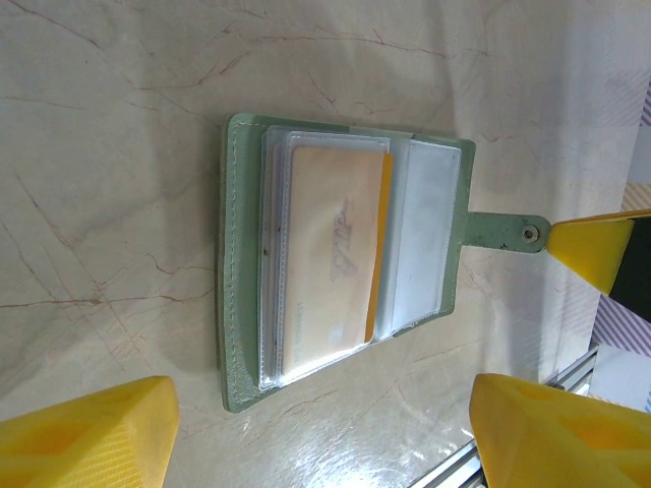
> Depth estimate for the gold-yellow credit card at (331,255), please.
approx. 15.5 cm
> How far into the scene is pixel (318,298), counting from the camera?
approx. 15.5 cm
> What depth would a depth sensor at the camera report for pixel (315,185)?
approx. 14.2 cm
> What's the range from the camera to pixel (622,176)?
approx. 53.9 cm
